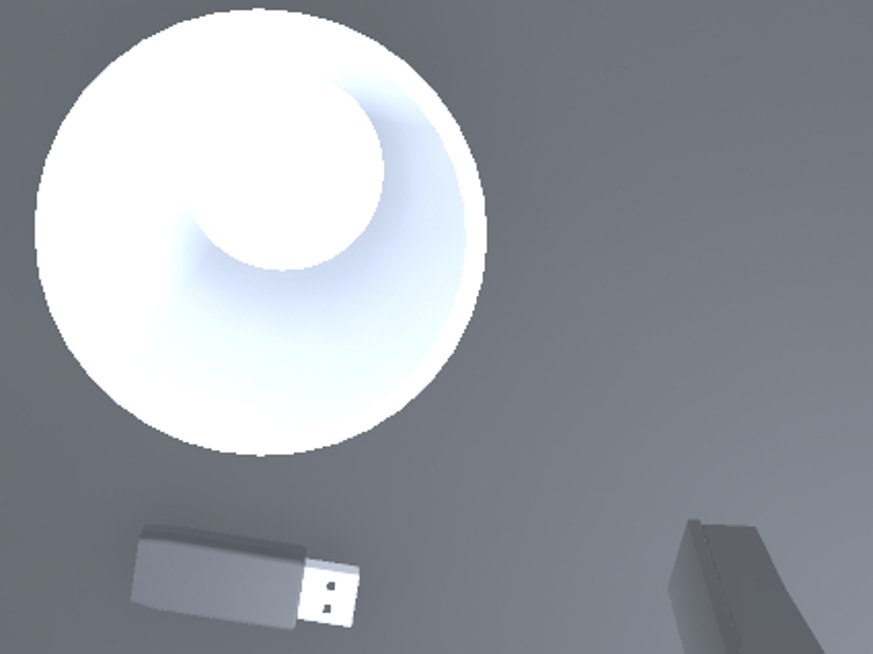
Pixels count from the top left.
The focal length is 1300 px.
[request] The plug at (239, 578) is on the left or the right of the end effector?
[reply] left
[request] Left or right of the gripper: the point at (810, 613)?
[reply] right
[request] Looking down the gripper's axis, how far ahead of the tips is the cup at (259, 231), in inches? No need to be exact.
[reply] 5
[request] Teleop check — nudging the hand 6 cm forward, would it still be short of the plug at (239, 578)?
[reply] Yes.
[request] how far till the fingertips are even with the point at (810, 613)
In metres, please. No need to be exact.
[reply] 0.09
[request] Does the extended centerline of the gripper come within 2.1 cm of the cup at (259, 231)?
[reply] No.
